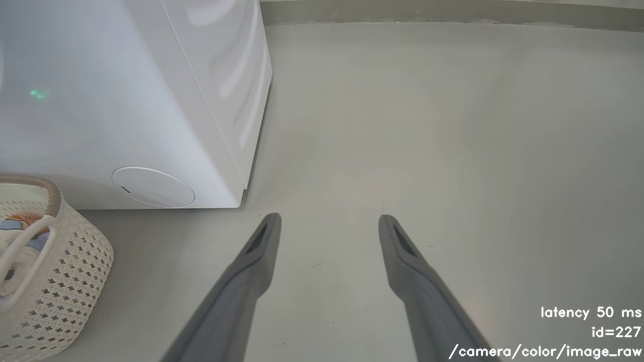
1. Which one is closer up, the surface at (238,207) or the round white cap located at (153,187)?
The round white cap located at (153,187).
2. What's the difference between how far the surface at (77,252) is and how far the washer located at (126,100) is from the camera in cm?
7.2 centimetres.
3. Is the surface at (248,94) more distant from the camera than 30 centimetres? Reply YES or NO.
YES.
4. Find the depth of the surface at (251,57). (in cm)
44.3 centimetres.
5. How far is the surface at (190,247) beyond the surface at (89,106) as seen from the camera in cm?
14.8 centimetres.
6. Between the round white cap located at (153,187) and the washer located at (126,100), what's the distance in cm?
15.5 centimetres.
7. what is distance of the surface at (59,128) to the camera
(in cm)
25.4 centimetres.
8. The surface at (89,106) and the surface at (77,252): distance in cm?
19.3 centimetres.
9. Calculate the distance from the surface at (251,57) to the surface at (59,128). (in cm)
29.6 centimetres.
